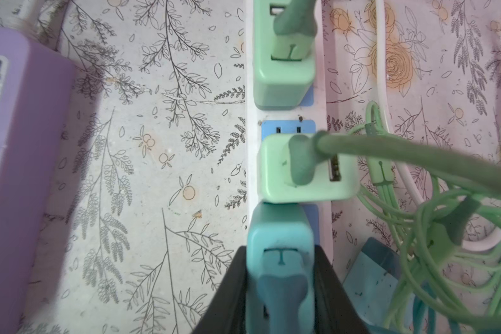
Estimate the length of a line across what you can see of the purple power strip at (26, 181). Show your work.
Physical span: about 13.2 cm
Edges: (26, 37), (26, 289)
Apparent span = 289 - 37 = 252 px
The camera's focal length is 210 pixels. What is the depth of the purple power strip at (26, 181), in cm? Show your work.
Depth = focal length * physical span / apparent span = 210 * 13.2 / 252 = 11.0 cm
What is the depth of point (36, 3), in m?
0.128
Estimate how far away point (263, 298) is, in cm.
6.6
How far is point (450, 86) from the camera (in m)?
0.195
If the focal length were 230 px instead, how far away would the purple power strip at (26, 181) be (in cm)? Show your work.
Depth = focal length * physical span / apparent span = 230 * 13.2 / 252 = 12.0 cm
